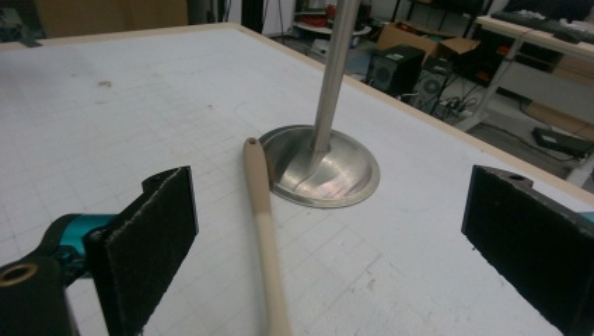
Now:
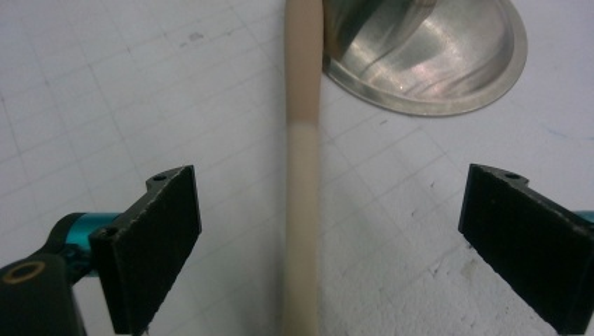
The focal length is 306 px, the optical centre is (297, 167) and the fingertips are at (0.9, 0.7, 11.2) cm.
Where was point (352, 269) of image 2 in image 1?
[304, 294]
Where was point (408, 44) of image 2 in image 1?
[317, 172]
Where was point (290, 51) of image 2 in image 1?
[250, 178]
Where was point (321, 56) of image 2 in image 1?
[268, 180]
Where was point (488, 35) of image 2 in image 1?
[359, 165]
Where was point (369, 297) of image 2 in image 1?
[316, 309]
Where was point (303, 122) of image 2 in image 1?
[264, 213]
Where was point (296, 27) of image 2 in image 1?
[251, 165]
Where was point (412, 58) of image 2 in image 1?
[321, 179]
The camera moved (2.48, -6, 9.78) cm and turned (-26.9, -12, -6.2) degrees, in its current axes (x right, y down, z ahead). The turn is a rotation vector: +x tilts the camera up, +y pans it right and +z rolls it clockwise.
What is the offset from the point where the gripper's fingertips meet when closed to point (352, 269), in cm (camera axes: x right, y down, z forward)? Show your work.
Match in image 1: (304, 294)
Lens distortion: small
Corrected for the turn = (304, 294) rotated by (26.9, 12, 6.2) degrees = (362, 148)
Parallax in y = 148 - 269 = -121 px
Pixels from centre = 148 - 167 = -19 px
Depth = (focal length * move down - pixels from centre * move ahead) / parallax = (306 * (-6) - (-19) * 9.78) / (-121) = (-1836 - (-185.82)) / (-121) = -1650.18 / (-121) = 13.6 cm
Right of the camera = (x - centre x) * depth / focal length = (352 - 297) * 13.6 / 306 = 2.4 cm
Down from the camera = (y - centre y) * depth / focal length = (269 - 167) * 13.6 / 306 = 4.5 cm
Offset = (right, down, depth) - fingertips = (2.4, 4.5, 13.6) - (0.9, 0.7, 11.2) = (1.5, 3.8, 2.4) cm
Would closing now pinch that exact spot? no
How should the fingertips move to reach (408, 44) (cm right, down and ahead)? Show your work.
Match in image 1: (317, 172)
Lens distortion: small, but the parallax is too slight for a reliable depth
Estimated depth ~ 18.3 cm
Right of the camera = (x - centre x) * depth / focal length = (408 - 297) * 18.3 / 306 = 6.6 cm
Down from the camera = (y - centre y) * depth / focal length = (44 - 167) * 18.3 / 306 = -7.4 cm
Offset = (right, down, depth) - fingertips = (6.6, -7.4, 18.3) - (0.9, 0.7, 11.2) = (5.7, -8.1, 7.1) cm
Would closing now pinch that exact spot? no
